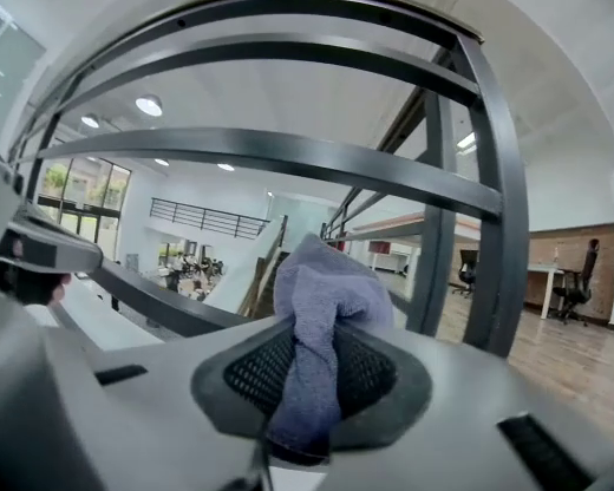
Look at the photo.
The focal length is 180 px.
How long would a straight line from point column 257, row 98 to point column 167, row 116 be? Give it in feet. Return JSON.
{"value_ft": 11.1}
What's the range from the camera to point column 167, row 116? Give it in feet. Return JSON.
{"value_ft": 13.3}
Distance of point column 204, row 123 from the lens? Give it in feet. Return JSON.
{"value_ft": 15.3}
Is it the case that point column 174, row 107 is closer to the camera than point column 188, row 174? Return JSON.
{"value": true}
